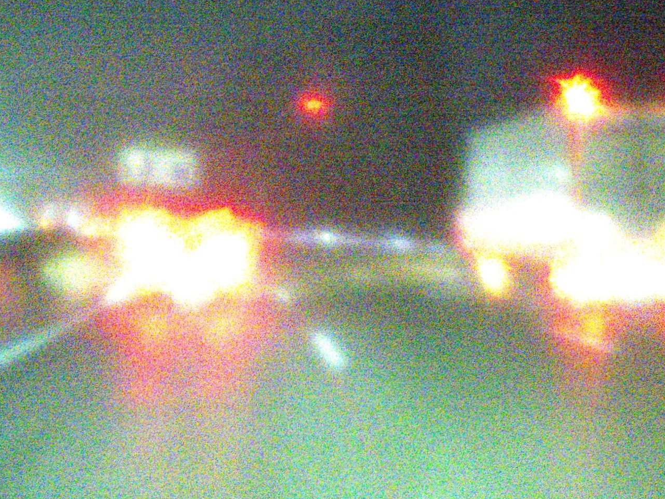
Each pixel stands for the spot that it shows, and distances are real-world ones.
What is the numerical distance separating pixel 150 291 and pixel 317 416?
17461 mm

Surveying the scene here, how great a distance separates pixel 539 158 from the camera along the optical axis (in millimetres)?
32137

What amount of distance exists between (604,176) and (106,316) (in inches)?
364

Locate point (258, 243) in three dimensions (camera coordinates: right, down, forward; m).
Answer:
(-1.32, -0.10, 31.97)

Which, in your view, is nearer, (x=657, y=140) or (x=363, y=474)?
(x=363, y=474)

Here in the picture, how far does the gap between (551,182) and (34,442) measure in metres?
20.3

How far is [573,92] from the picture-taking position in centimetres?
3189

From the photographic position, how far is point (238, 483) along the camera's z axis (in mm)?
10994

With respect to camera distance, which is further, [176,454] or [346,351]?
[346,351]

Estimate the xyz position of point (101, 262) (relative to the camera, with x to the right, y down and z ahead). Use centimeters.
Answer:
(-408, 22, 3167)

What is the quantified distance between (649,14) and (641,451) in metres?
20.7

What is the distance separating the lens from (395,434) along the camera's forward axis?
13.5m

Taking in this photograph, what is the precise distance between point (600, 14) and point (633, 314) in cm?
537

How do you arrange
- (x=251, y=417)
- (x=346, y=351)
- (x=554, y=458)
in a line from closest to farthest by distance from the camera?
1. (x=554, y=458)
2. (x=251, y=417)
3. (x=346, y=351)

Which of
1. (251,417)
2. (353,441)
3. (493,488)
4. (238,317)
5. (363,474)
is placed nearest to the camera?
(493,488)

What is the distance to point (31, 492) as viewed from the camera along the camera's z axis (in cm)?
1044

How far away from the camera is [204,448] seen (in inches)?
489

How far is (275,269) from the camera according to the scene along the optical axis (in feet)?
105

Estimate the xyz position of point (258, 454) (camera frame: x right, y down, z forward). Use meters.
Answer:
(-0.51, 1.41, 12.34)

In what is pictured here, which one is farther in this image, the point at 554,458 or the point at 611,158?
the point at 611,158

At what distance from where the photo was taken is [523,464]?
11810mm

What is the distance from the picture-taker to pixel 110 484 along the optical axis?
10976 mm

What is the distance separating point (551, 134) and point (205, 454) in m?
20.6
